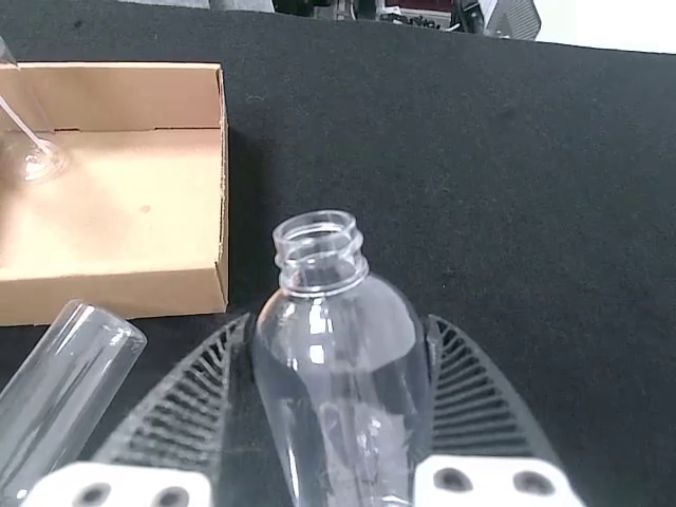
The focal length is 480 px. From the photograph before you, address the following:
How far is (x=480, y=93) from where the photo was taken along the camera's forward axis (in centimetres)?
35.1

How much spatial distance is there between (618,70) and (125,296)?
15.10 inches

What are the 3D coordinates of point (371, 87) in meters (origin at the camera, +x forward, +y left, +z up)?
(0.350, -0.029, 0.119)

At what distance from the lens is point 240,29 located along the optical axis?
37.9 centimetres

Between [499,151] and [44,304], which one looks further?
[499,151]

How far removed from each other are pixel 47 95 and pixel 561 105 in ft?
1.13

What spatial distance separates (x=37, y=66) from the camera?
280 mm

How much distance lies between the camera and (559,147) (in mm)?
326

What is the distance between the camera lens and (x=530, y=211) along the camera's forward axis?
0.30m

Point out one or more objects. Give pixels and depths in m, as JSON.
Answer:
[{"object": "open bottle", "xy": [338, 392], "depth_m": 0.117}]

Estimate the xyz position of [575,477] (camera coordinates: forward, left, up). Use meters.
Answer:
(0.227, -0.115, -0.108)

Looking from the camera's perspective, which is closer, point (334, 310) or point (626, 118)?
point (334, 310)

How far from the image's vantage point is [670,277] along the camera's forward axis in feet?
0.92

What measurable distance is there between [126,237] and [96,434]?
110mm

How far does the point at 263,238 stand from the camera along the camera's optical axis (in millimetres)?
285

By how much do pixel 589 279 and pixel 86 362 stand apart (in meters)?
0.27

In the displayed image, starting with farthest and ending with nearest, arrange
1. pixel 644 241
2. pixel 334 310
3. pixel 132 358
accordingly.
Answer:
pixel 644 241
pixel 132 358
pixel 334 310

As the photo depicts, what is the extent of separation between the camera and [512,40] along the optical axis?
38.2cm
